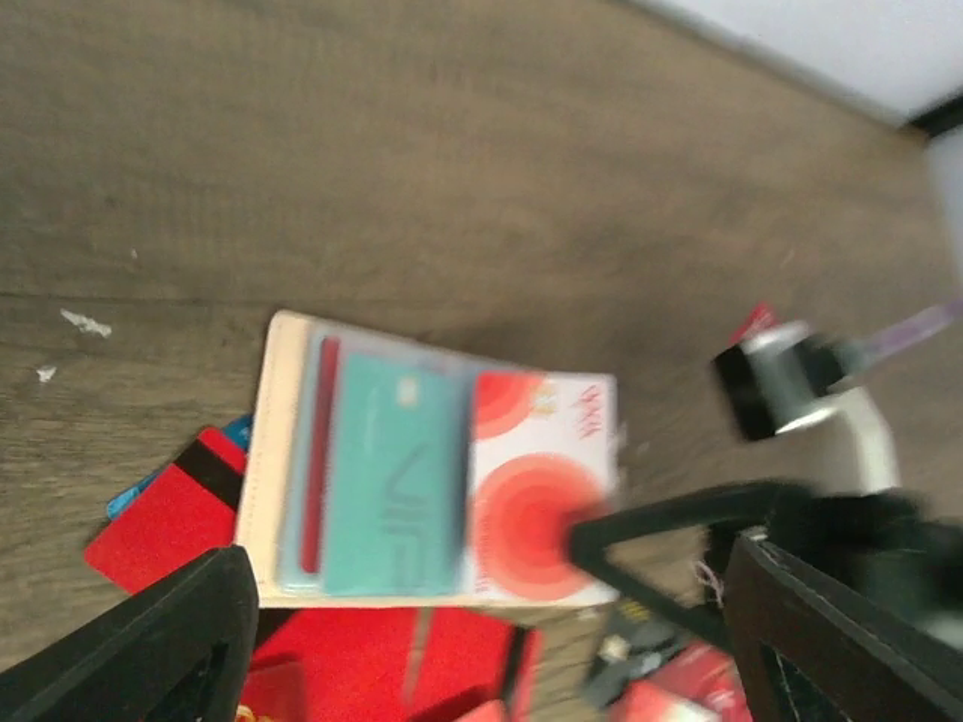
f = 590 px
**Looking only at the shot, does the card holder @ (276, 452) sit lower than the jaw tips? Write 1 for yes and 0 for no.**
0.

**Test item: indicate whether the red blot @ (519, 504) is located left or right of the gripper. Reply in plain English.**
With the gripper as reference, the red blot @ (519, 504) sits to the right.

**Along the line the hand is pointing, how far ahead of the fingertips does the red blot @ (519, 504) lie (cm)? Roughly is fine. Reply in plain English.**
Looking down the gripper's axis, the fingertips are behind the red blot @ (519, 504) by 11 cm.

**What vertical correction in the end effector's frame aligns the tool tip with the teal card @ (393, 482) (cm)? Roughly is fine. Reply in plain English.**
The TCP, moving up or down in gripper coordinates to center on the teal card @ (393, 482), needs to go 6 cm down.

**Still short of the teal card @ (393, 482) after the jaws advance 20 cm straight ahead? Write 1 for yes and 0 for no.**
0

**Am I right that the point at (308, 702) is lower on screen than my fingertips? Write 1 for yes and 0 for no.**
1.

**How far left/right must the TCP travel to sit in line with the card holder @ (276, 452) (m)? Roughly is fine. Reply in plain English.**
To line the gripper up with the card holder @ (276, 452), it needs to move 0.08 m left.

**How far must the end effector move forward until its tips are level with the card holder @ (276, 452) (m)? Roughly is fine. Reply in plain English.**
The remaining forward travel before the fingers are even with the card holder @ (276, 452) is 0.11 m.

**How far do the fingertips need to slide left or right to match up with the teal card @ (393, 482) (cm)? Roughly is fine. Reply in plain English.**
The TCP must translate sideways to align with the teal card @ (393, 482), by 4 cm left.

